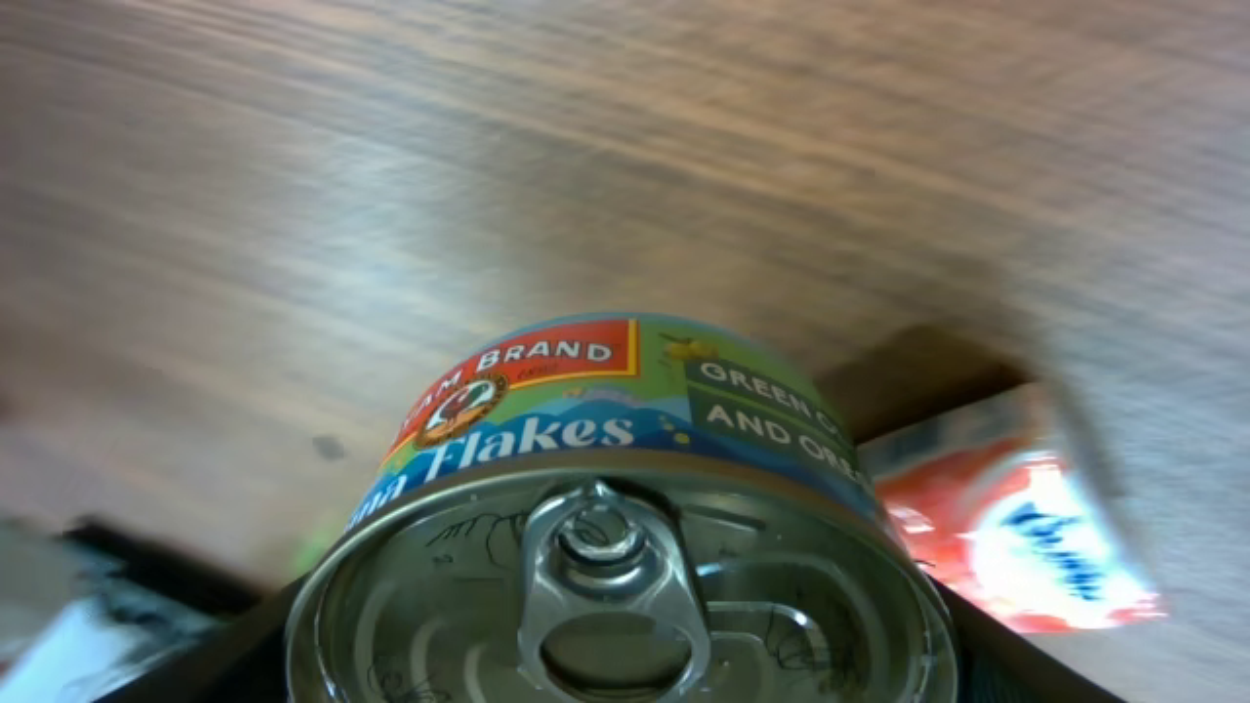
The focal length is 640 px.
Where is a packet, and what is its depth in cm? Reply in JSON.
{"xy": [997, 514], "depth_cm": 12.4}
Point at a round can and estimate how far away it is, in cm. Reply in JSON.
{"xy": [618, 543], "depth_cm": 6.7}
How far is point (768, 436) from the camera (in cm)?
7.1
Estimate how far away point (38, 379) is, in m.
0.30
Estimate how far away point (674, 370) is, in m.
0.08
